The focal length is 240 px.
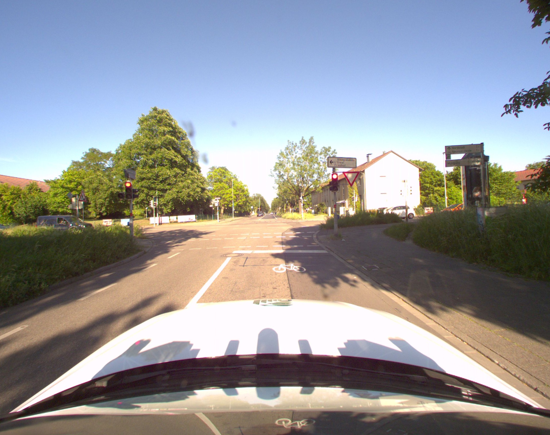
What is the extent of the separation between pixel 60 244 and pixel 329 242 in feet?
31.5

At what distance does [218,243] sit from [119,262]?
4.45 metres

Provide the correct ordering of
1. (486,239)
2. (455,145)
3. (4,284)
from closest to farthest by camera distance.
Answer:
(4,284), (486,239), (455,145)

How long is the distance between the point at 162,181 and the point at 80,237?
3339cm

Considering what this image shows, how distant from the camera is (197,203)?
35006mm

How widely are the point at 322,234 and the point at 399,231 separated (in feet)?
13.5

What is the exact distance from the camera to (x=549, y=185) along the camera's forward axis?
24.6ft

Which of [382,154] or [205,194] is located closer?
[205,194]

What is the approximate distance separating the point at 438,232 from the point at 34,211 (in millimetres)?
47087

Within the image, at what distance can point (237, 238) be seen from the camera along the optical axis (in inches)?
510

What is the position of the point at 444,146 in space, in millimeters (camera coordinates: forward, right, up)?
(6796, 4795, 2007)

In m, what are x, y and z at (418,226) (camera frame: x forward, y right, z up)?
(9.12, 5.41, -0.31)

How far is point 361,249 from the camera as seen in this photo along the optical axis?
834cm

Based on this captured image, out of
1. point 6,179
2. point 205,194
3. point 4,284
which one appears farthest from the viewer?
point 6,179

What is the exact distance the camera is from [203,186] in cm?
3250

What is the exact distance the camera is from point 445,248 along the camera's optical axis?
23.3ft

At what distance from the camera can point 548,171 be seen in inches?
279

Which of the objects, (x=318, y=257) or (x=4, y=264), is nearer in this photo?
(x=4, y=264)

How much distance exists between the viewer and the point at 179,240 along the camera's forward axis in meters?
13.5

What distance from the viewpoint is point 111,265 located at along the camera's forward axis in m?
7.14

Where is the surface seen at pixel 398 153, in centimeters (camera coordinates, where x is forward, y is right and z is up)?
(3858, 1989, 1031)

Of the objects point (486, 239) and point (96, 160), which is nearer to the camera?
point (486, 239)

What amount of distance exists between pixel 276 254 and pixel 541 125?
9.23 metres
